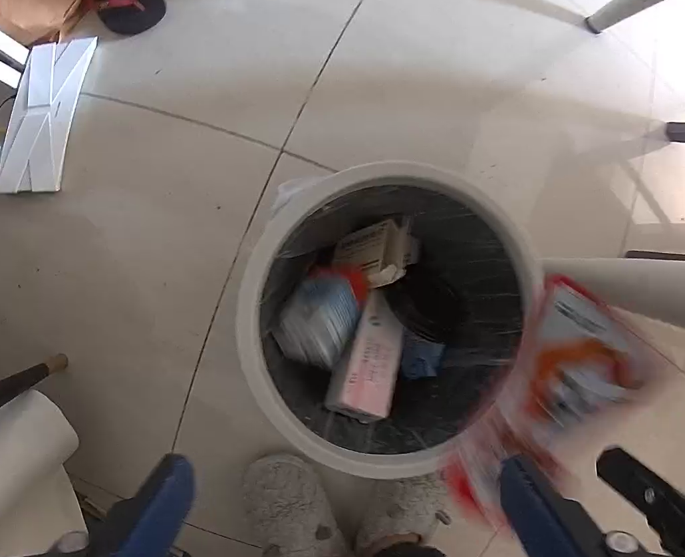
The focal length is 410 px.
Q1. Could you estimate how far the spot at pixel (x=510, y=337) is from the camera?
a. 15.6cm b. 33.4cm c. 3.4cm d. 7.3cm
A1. b. 33.4cm

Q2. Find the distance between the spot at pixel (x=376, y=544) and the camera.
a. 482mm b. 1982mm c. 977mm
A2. a. 482mm

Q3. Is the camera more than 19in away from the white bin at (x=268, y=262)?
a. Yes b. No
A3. b. No

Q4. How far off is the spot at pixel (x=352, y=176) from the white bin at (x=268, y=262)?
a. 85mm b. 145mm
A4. a. 85mm

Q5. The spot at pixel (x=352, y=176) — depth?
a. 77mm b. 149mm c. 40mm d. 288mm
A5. d. 288mm

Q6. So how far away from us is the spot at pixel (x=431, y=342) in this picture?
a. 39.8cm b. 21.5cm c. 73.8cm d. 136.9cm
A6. a. 39.8cm

